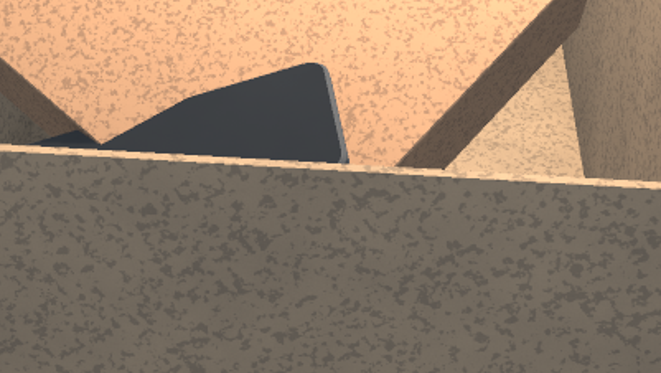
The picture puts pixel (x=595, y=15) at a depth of 84.7 centimetres.
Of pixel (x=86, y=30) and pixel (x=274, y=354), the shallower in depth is pixel (x=274, y=354).
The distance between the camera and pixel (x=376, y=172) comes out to 43.1 centimetres.
